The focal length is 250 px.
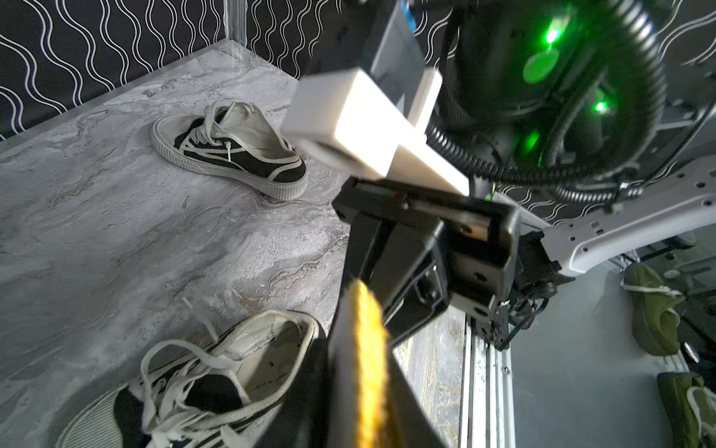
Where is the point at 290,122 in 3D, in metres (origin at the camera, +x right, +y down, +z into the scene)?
(-0.025, -0.033, 0.099)

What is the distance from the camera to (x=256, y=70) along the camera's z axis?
580 mm

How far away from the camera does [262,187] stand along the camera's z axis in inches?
15.77

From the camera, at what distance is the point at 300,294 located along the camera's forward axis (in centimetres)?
36.1

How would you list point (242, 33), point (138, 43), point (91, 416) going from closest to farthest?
point (91, 416), point (138, 43), point (242, 33)

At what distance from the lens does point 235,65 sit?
0.560 metres

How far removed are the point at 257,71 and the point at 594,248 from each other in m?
0.683

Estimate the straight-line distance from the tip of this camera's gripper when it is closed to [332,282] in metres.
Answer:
0.298

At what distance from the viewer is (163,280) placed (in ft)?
1.021

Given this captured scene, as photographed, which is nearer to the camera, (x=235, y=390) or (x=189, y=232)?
(x=235, y=390)

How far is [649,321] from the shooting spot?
558 mm

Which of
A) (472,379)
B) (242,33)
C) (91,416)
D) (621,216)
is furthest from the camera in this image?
(242,33)

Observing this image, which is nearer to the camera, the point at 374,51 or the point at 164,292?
the point at 374,51

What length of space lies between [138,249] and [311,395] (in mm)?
359

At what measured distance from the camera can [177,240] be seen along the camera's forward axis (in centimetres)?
33.8

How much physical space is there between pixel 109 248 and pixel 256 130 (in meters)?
0.233

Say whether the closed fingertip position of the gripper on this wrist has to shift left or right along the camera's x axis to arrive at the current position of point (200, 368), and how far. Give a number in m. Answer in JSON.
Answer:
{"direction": "left", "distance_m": 0.133}

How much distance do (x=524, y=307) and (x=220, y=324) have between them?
17.87 inches

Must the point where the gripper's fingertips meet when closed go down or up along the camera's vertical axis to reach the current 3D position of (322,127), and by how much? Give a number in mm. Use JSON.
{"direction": "up", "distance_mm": 77}

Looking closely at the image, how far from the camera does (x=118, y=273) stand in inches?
11.71

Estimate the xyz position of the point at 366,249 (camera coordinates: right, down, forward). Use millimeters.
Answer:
(8, 19, 140)

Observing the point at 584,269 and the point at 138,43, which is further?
the point at 138,43

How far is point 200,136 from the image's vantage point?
34.6 cm

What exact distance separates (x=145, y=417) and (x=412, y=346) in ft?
1.037

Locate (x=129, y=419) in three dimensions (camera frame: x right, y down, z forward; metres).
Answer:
(-0.190, 0.166, 0.214)

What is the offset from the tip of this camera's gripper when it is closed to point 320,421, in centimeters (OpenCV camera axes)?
(-0.8, 0.2, -2.8)

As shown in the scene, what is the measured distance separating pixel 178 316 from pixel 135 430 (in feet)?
0.348
